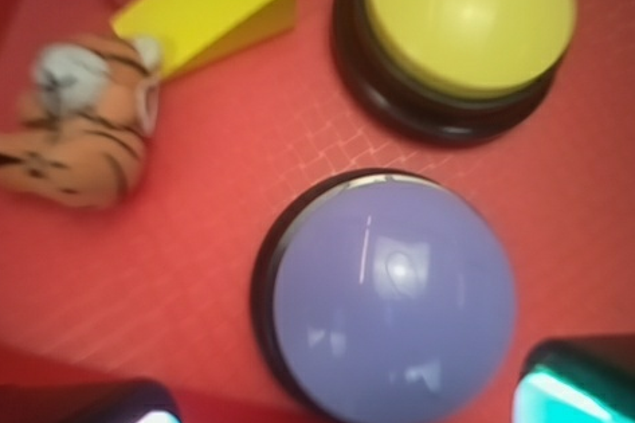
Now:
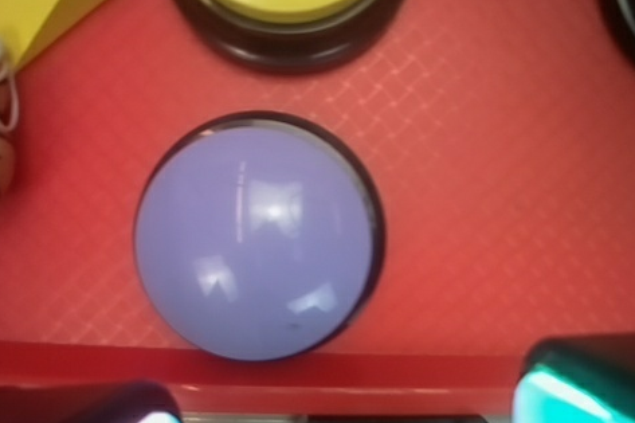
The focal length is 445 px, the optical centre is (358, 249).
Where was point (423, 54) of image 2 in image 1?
[548, 150]
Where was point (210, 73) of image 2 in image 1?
[353, 127]
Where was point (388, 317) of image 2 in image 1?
[485, 401]
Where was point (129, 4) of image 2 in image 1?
[288, 48]
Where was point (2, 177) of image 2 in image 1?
[134, 180]
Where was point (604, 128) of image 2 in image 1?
out of view
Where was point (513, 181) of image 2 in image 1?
[615, 282]
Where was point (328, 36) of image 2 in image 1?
[483, 116]
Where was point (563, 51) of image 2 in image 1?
out of view
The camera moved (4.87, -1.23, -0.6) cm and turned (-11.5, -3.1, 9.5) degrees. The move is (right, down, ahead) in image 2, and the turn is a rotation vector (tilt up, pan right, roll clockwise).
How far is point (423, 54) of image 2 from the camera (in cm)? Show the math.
Match in image 1: (548, 150)
Lens distortion: small
With the camera's turn undone = (548, 150) rotated by (11.5, 3.1, -9.5) degrees = (564, 10)
Shift in x = 564 - 423 = 141 px
Pixels from centre = 564 - 358 = 206 px
Depth = (focal length × move right - pixels from centre × move ahead) / shift = (445 × 4.87 - 206 × (-0.6)) / 141 = (2167.15 - (-123.6)) / 141 = 2290.75 / 141 = 16.2 cm
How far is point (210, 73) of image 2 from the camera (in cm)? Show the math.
Match in image 1: (353, 127)
Lens distortion: small
With the camera's turn undone = (353, 127) rotated by (11.5, 3.1, -9.5) degrees = (348, 25)
Shift in x = 348 - 210 = 138 px
Pixels from centre = 348 - 358 = -10 px
Depth = (focal length × move right - pixels from centre × move ahead) / shift = (445 × 4.87 - (-10) × (-0.6)) / 138 = (2167.15 - 6) / 138 = 2161.15 / 138 = 15.7 cm
